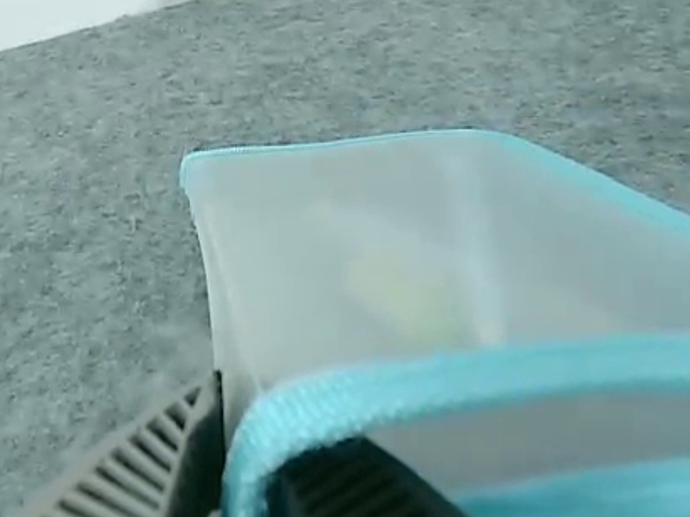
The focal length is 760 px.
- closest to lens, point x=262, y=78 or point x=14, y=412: Point x=14, y=412
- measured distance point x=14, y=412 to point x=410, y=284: 13.0 cm
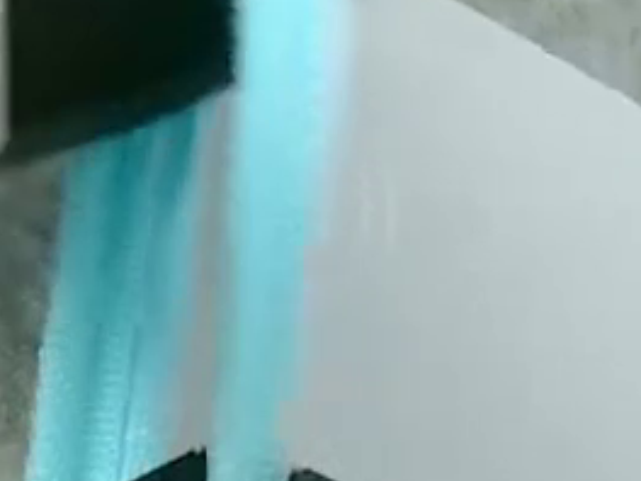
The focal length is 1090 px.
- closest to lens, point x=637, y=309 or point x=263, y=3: Point x=263, y=3
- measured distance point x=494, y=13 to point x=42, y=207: 10.9 cm
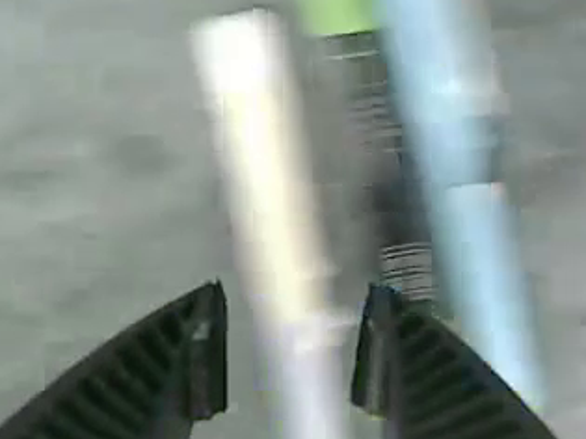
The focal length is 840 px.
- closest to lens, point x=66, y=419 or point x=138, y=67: Point x=66, y=419
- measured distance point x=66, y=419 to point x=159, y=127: 10.1 cm
